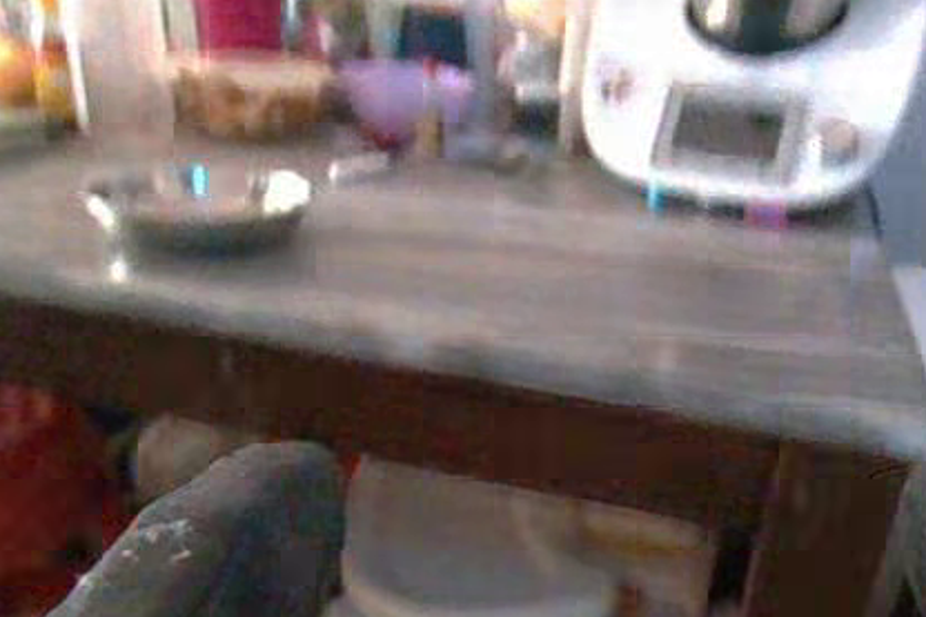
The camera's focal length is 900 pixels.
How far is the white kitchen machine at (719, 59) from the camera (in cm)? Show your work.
Actual size ≈ 28.3 cm
Edges: (586, 59), (920, 59)
Size in the image = 920 - 586 = 334 px
Depth = focal length × actual size / size in the image = 900 × 28.3 / 334 = 76.3 cm
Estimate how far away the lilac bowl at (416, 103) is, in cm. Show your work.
Actual size ≈ 11.9 cm
Edges: (350, 103), (468, 103)
Size in the image = 468 - 350 = 118 px
Depth = focal length × actual size / size in the image = 900 × 11.9 / 118 = 90.8 cm
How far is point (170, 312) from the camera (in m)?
0.47
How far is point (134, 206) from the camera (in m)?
0.56
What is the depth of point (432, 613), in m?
0.89
